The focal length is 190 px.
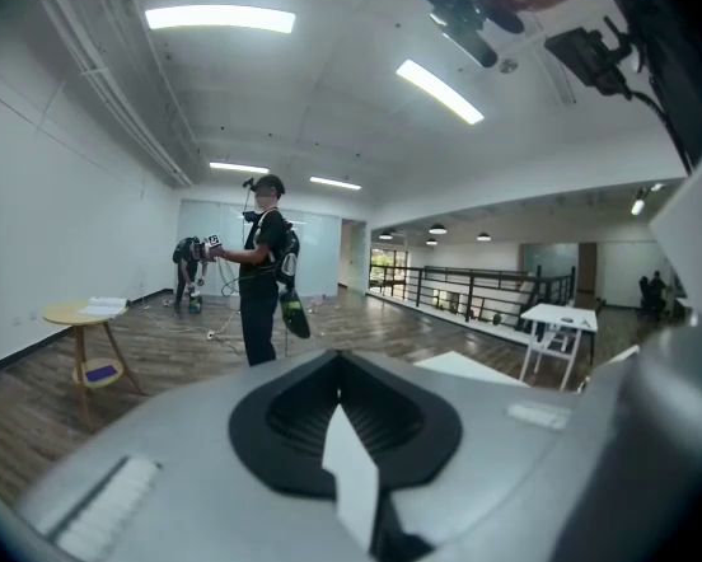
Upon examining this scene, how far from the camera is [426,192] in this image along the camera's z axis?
367.4 centimetres

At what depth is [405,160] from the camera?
13.116ft

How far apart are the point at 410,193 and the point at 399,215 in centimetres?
56.8

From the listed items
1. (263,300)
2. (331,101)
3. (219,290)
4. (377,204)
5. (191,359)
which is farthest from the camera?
(377,204)

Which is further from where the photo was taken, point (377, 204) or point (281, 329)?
point (377, 204)

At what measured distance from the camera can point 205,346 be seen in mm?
1738

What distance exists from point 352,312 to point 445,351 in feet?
6.35

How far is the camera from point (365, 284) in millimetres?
5470

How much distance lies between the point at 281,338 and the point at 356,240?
3988 mm

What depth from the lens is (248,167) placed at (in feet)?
9.51

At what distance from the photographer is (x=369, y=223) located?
17.791 feet

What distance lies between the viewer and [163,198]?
105.84 inches

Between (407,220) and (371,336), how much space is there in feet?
9.33

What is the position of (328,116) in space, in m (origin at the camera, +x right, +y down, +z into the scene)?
(-0.334, -2.799, 2.596)

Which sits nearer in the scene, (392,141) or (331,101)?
(331,101)

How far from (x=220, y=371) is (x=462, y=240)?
17.861 ft

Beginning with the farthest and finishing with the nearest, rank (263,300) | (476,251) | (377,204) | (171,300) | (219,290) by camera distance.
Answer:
(377,204), (476,251), (219,290), (171,300), (263,300)

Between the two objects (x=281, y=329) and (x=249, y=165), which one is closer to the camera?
(x=281, y=329)

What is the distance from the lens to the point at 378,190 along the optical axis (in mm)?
5132

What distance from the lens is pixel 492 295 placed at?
346.8 centimetres

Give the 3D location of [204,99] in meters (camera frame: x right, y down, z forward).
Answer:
(-2.266, -2.804, 1.735)

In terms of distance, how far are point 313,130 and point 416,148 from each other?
85.14 inches

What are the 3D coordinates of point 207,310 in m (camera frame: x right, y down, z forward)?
(-2.402, 0.560, 2.782)
